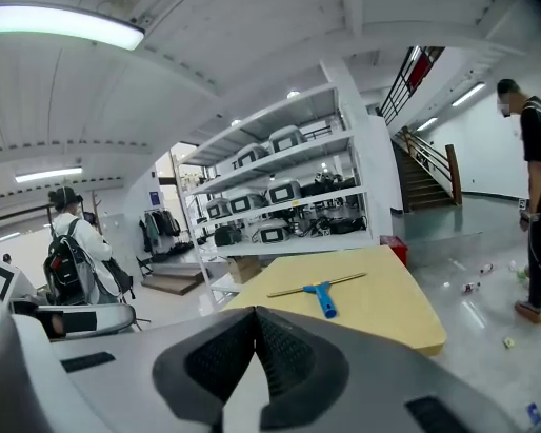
Which is closer to the camera if you compare the point at (x=119, y=203) and the point at (x=304, y=245)? Answer: The point at (x=304, y=245).
Work out how far the point at (x=327, y=100) is from the camera's viewpoint. [m] Answer: 1.28 metres.
Work out how far the point at (x=277, y=239) is from the camera's viewpoint. [m] Answer: 1.65 metres.
How far away from the viewer does the point at (x=236, y=255) sit (m)? Answer: 1.81 metres.
